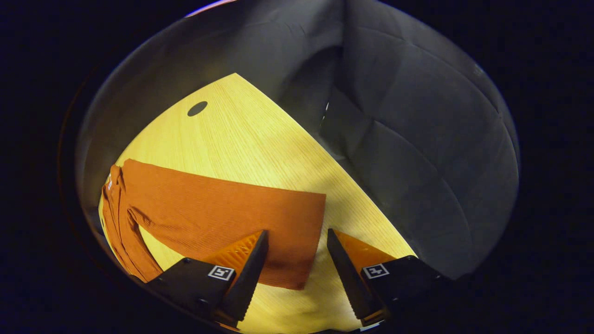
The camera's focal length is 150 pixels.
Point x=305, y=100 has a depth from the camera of 57.7 centimeters.
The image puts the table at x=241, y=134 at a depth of 17.8 centimeters.
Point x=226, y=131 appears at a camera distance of 18.4 centimeters.
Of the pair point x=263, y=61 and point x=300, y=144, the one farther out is point x=263, y=61.
